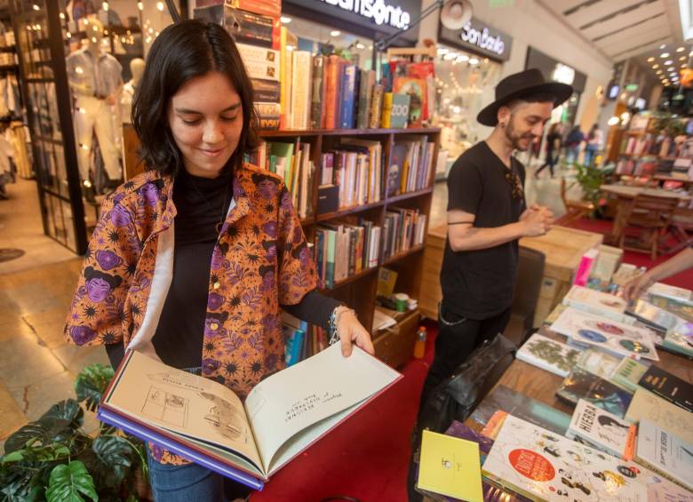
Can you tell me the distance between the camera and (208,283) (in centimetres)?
98

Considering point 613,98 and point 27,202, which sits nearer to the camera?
point 27,202

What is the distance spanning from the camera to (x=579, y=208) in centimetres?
630

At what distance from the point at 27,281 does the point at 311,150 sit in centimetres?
302

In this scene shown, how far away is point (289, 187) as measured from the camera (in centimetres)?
177

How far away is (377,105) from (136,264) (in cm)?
158

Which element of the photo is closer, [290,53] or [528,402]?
[528,402]

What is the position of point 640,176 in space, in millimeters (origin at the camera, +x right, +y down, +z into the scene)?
(5107, -1298, 7129)

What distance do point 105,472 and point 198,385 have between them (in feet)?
2.66

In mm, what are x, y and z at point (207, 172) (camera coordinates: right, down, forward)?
(-333, -187, 981)

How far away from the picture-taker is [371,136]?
2320 millimetres

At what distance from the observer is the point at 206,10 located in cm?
144

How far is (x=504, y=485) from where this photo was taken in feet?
2.82

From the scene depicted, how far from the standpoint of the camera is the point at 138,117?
0.87 metres

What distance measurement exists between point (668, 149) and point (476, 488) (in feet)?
27.7

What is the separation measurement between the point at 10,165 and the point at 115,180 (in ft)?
8.18

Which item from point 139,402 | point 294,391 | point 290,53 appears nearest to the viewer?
point 139,402

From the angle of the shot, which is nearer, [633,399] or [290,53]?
[633,399]

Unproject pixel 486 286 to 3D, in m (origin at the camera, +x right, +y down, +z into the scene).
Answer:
(0.60, 0.15, 1.77)

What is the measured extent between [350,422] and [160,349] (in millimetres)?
1567

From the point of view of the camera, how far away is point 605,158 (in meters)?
11.9

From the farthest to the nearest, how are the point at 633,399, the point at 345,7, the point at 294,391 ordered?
the point at 345,7
the point at 633,399
the point at 294,391

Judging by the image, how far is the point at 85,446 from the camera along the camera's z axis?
4.78 feet
